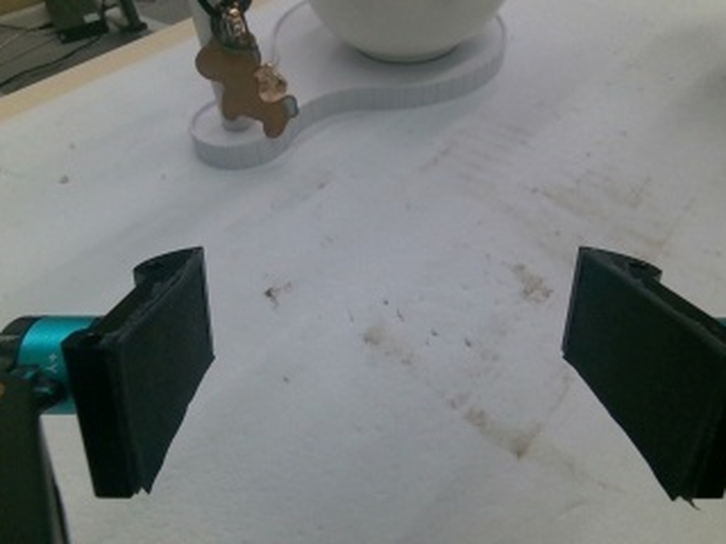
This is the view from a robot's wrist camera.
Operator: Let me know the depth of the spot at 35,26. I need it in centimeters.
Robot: 183.5 centimeters.
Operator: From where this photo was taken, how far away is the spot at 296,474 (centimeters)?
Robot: 17.0 centimeters.
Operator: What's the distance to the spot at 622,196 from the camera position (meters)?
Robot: 0.263 meters.
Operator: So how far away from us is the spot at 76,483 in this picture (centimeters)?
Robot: 16.9 centimeters.
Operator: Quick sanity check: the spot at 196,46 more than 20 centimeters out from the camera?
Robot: Yes.
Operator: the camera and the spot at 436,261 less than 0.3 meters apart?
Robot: Yes.
